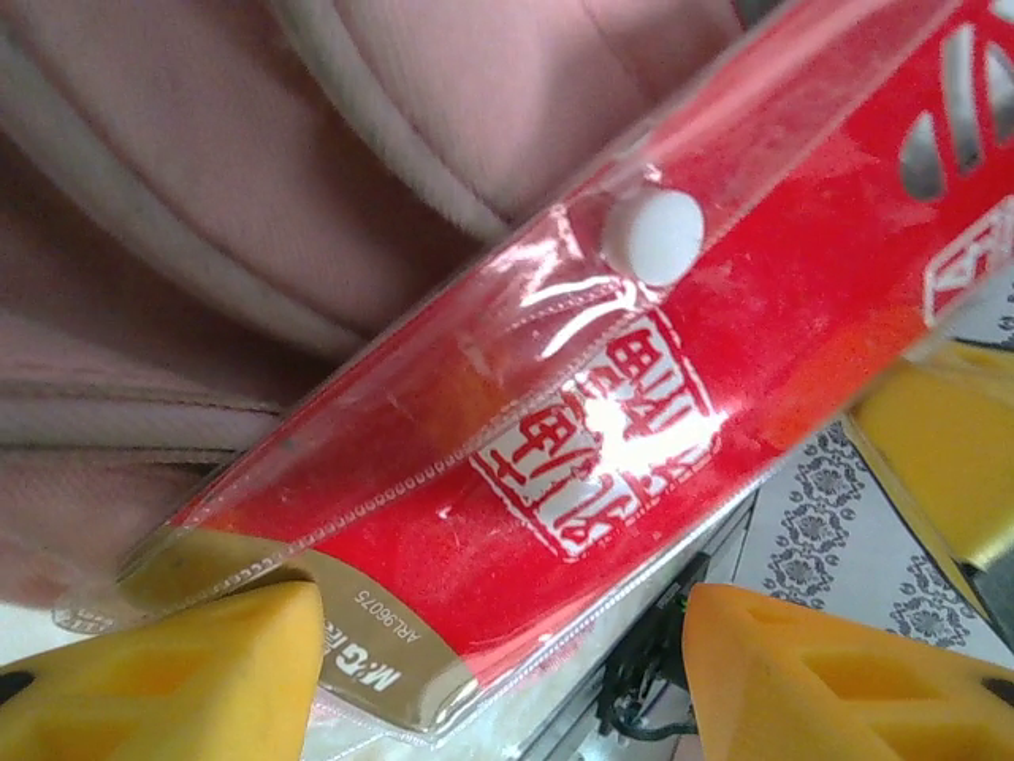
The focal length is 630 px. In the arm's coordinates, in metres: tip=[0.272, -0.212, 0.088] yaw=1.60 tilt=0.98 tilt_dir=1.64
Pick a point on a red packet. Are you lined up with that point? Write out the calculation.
Red packet: pixel (666, 365)
Spot straight below the gripper: (427, 576)
Offset right in the picture ≈ 0.032 m
Offset up in the picture ≈ 0.031 m
Picture right, in the arm's axes = (cos(yaw), sin(yaw)) = (cos(1.60), sin(1.60)) = (-0.029, 1.000)
Picture up, in the arm's axes = (-sin(yaw), cos(yaw)) = (-1.000, -0.029)
Move = offset right × picture right + offset up × picture up = 0.032 × (-0.029, 1.000) + 0.031 × (-1.000, -0.029) = (-0.032, 0.031) m
New position = tip + move = (0.272, -0.212) + (-0.032, 0.031) = (0.240, -0.181) m
Length of the move = √((-0.032)² + 0.031²) = 0.045 m
Lined up (within 0.02 m)? 0.045 ≥ 0.02, so no
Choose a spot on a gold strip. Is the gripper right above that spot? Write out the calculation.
Gold strip: pixel (388, 669)
Spot straight below the gripper: (427, 576)
Offset right in the picture ≈ -0.005 m
Offset up in the picture ≈ -0.022 m
Picture right, in the arm's axes = (cos(yaw), sin(yaw)) = (cos(1.60), sin(1.60)) = (-0.029, 1.000)
Picture up, in the arm's axes = (-sin(yaw), cos(yaw)) = (-1.000, -0.029)
Move = offset right × picture right + offset up × picture up = -0.005 × (-0.029, 1.000) + (-0.022) × (-1.000, -0.029) = (0.022, -0.004) m
New position = tip + move = (0.272, -0.212) + (0.022, -0.004) = (0.294, -0.216) m
Length of the move = √(0.022² + (-0.004)²) = 0.022 m
Lined up (within 0.02 m)? 0.022 ≥ 0.02, so no
